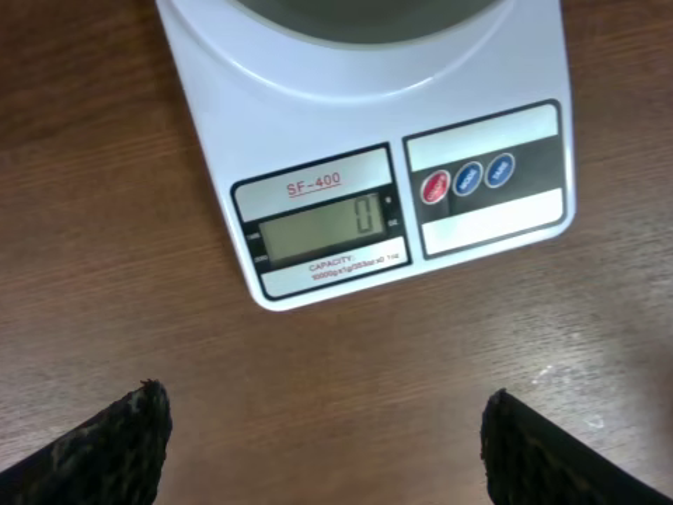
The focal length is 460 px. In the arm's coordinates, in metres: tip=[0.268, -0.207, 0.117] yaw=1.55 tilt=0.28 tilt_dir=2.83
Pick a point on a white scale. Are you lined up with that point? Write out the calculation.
White scale: at (382, 105)
Going straight down, the gripper lands at: (313, 282)
Offset right in the image ≈ 0.027 m
Offset up in the image ≈ 0.075 m
Image right, in the arm's axes = (cos(yaw), sin(yaw)) = (cos(1.55), sin(1.55)) = (0.021, 1.000)
Image up, in the arm's axes = (-sin(yaw), cos(yaw)) = (-1.000, 0.021)
Move = offset right × image right + offset up × image up = 0.027 × (0.021, 1.000) + 0.075 × (-1.000, 0.021) = (-0.074, 0.029) m
Goal = tip + move = (0.268, -0.207) + (-0.074, 0.029) = (0.194, -0.178) m
Length of the move = √((-0.074)² + 0.029²) = 0.079 m
Lined up (within 0.02 m)? 0.079 ≥ 0.02, so no
